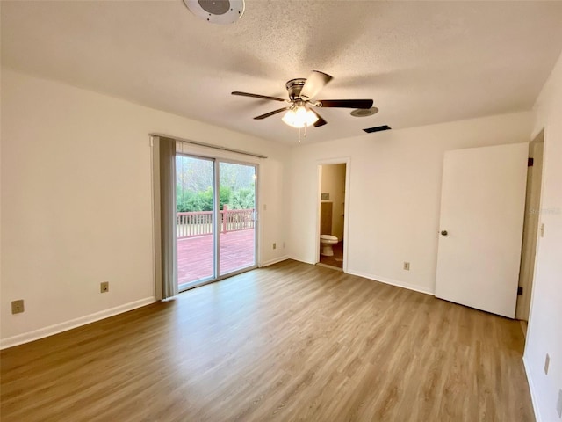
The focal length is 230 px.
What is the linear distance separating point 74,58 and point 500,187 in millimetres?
4240

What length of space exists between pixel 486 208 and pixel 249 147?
335 centimetres

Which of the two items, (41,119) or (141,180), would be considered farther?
(141,180)

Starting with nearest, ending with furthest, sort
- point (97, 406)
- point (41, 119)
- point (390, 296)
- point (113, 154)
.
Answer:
point (97, 406), point (41, 119), point (113, 154), point (390, 296)

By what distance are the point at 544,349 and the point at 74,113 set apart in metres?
4.20

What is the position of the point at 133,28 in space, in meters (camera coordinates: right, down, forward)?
(-0.90, -1.12, 1.41)

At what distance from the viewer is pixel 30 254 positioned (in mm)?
2072

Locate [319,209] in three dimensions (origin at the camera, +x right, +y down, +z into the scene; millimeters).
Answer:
(741, -26, 4473)

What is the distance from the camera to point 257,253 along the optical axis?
426 centimetres

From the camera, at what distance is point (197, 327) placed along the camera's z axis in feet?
7.72

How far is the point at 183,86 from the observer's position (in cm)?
216

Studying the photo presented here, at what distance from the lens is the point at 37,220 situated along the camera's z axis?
2.09 m

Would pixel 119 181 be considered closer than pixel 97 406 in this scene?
No

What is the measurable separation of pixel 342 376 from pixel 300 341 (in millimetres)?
490

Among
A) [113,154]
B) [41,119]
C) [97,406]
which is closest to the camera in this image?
[97,406]

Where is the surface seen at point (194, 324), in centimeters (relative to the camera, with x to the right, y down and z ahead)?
(-90, 118, 240)

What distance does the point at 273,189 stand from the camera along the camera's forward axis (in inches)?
175

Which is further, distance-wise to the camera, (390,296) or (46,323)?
(390,296)

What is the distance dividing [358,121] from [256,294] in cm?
269

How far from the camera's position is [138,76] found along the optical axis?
2.00 metres

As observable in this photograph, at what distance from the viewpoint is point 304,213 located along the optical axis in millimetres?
4637

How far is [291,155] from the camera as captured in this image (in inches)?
188

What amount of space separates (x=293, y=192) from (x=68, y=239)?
11.5 ft
